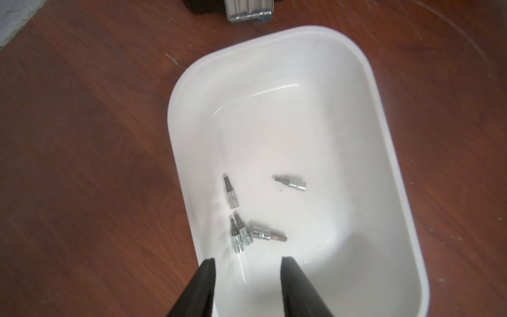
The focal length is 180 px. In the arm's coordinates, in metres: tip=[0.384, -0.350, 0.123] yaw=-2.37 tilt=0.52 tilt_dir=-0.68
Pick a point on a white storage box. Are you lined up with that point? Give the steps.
White storage box: at (176, 115)
Going straight down, the gripper lands at: (257, 213)
Offset right in the picture ≈ -0.069 m
Offset up in the picture ≈ 0.091 m
Picture right, in the arm's axes = (cos(yaw), sin(yaw)) = (cos(-2.37), sin(-2.37)) = (-0.717, -0.697)
Picture up, in the arm's axes = (-sin(yaw), cos(yaw)) = (0.697, -0.717)
Move = offset right × picture right + offset up × picture up = -0.069 × (-0.717, -0.697) + 0.091 × (0.697, -0.717) = (0.113, -0.017) m
New position = tip + move = (0.384, -0.350) + (0.113, -0.017) = (0.497, -0.367) m
Distance to move = √(0.113² + (-0.017)²) = 0.114 m
Lined up (within 0.02 m)? 0.114 ≥ 0.02, so no
